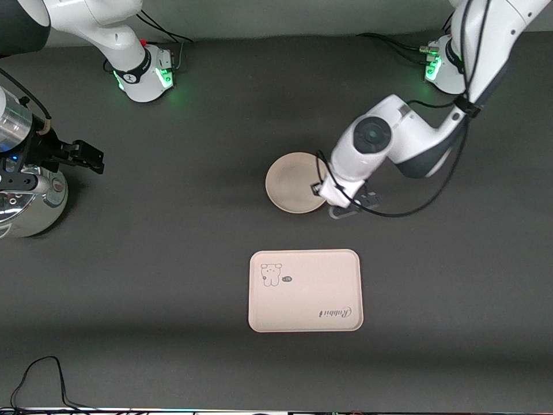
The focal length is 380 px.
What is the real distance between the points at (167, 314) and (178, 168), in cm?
44.0
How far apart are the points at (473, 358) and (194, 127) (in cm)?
104.1
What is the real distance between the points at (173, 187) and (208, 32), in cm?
60.2
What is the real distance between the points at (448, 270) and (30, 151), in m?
0.978
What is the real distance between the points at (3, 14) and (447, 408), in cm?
111.3
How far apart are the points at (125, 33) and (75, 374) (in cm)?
93.8
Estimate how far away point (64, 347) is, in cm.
100.5
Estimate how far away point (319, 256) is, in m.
1.055
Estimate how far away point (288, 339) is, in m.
0.987
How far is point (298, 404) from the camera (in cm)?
93.3
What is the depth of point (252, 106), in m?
1.240
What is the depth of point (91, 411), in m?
0.956
